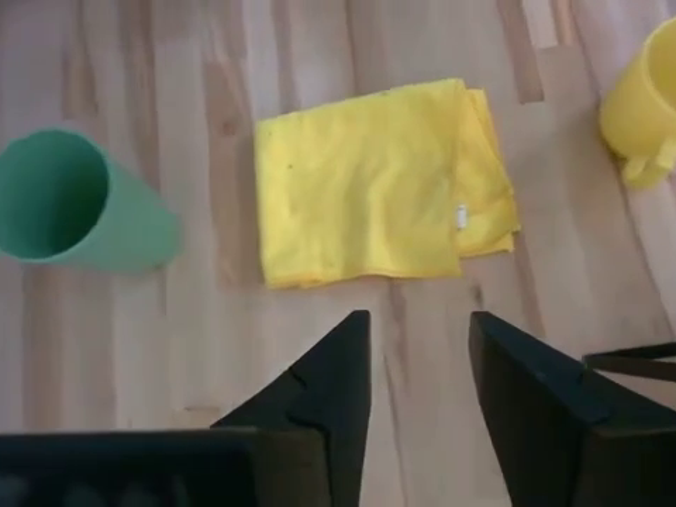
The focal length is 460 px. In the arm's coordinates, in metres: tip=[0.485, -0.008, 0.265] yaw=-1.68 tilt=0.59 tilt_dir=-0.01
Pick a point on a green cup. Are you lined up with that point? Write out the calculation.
Green cup: pixel (69, 211)
Where the gripper would land: (422, 351)
Offset right in the image: about -0.268 m
Offset up in the image: about 0.100 m
Image right, in the arm's axes = (cos(yaw), sin(yaw)) = (cos(-1.68), sin(-1.68)) = (-0.109, -0.994)
Image up, in the arm's axes = (-sin(yaw), cos(yaw)) = (0.994, -0.109)
Move = offset right * image right + offset up * image up = -0.268 * (-0.109, -0.994) + 0.100 * (0.994, -0.109) = (0.129, 0.255) m
Goal = tip + move = (0.485, -0.008) + (0.129, 0.255) = (0.614, 0.247) m
Length of the move = sqrt(0.129^2 + 0.255^2) = 0.286 m
Lined up (within 0.02 m)? 0.286 >= 0.02, so no
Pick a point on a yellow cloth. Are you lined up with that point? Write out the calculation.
Yellow cloth: pixel (376, 161)
Where the gripper would land: (422, 351)
Offset right in the image: about -0.038 m
Offset up in the image: about 0.159 m
Image right, in the arm's axes = (cos(yaw), sin(yaw)) = (cos(-1.68), sin(-1.68)) = (-0.109, -0.994)
Image up, in the arm's axes = (-sin(yaw), cos(yaw)) = (0.994, -0.109)
Move = offset right * image right + offset up * image up = -0.038 * (-0.109, -0.994) + 0.159 * (0.994, -0.109) = (0.162, 0.020) m
Goal = tip + move = (0.485, -0.008) + (0.162, 0.020) = (0.647, 0.012) m
Length of the move = sqrt(0.162^2 + 0.020^2) = 0.163 m
Lined up (within 0.02 m)? 0.163 >= 0.02, so no
